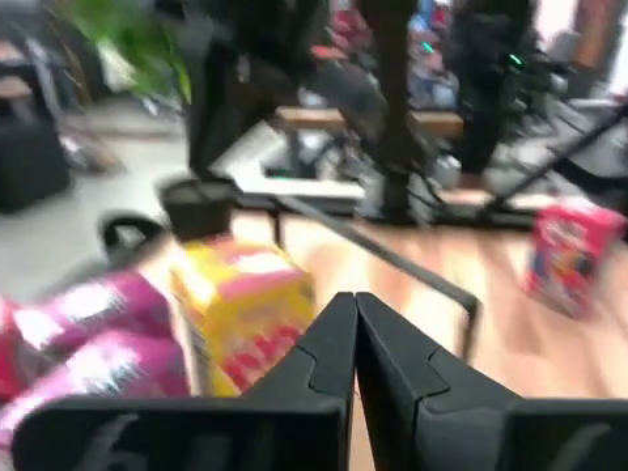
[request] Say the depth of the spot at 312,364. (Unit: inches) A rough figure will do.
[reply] 3 inches.
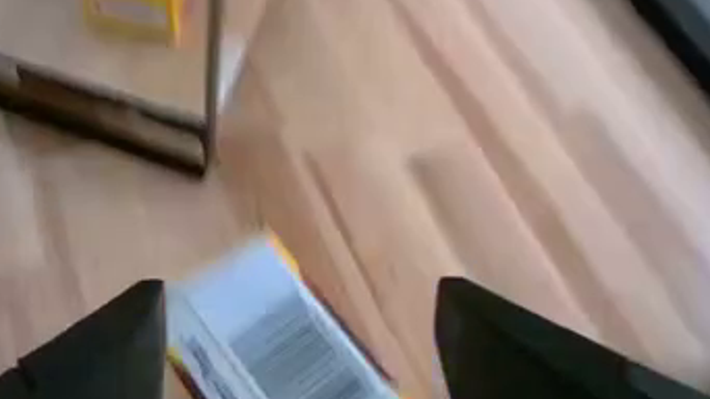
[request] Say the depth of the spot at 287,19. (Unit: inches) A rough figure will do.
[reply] 15 inches.
